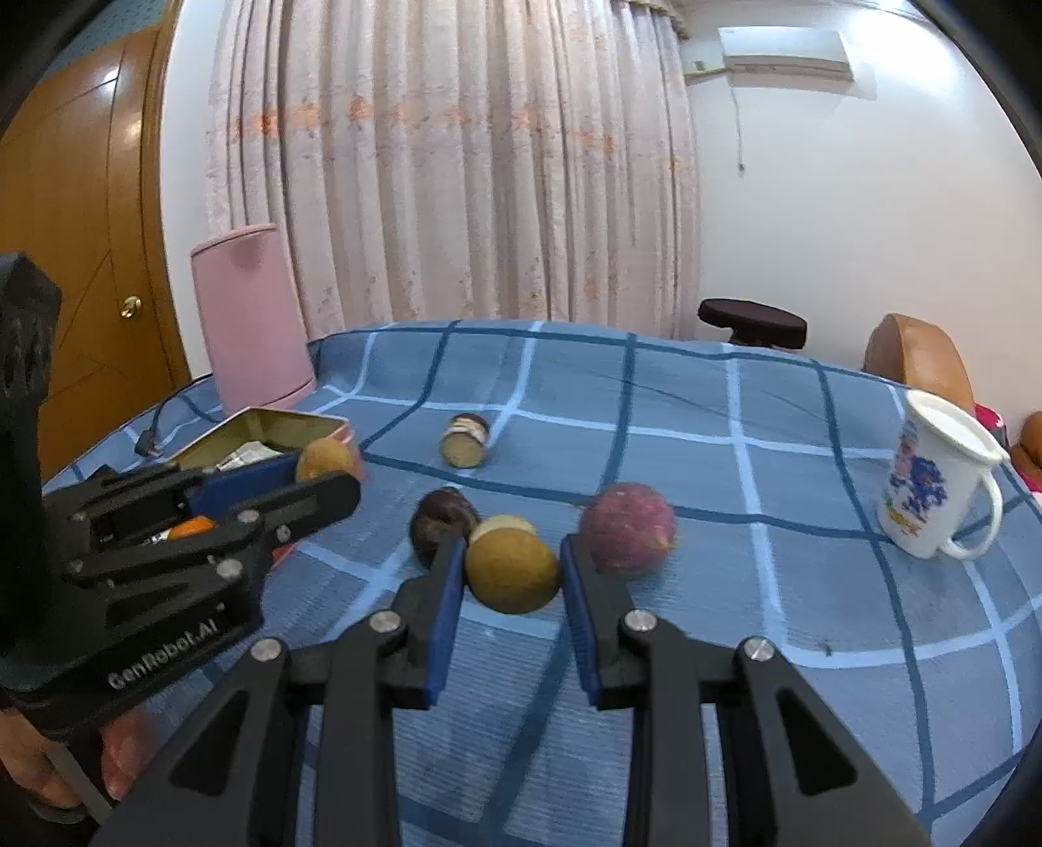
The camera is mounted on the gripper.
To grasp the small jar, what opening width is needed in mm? 36
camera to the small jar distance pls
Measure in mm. 292
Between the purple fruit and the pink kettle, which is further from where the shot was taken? pink kettle
